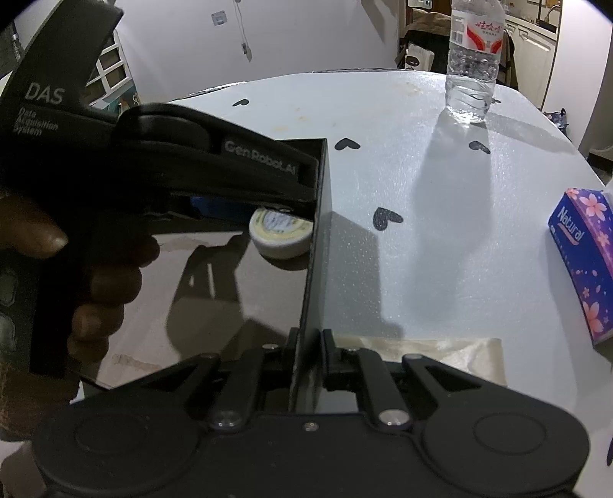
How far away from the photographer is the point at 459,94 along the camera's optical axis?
0.284 meters

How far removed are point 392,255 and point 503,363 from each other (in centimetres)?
10.8

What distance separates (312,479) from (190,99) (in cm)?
58.8

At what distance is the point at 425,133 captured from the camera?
0.290 m

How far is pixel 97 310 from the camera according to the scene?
3.86 inches

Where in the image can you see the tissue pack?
(584, 264)

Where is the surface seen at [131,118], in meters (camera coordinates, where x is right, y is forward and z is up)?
(-0.057, 0.067, 0.046)

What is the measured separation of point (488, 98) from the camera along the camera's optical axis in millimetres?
270

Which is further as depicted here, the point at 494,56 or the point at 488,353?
the point at 494,56

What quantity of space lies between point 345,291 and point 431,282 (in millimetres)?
60

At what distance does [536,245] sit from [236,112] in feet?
1.350

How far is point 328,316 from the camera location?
17.8 centimetres

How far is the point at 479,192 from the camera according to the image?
0.229 m

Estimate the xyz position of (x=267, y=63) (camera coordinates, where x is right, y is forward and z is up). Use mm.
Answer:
(-174, 891, 778)

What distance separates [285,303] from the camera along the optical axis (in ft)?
0.608

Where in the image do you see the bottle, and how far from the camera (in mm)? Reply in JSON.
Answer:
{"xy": [473, 58], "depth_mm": 231}

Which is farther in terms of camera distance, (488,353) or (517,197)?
(517,197)

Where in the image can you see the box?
[320, 230]

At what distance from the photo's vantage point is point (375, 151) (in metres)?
0.273
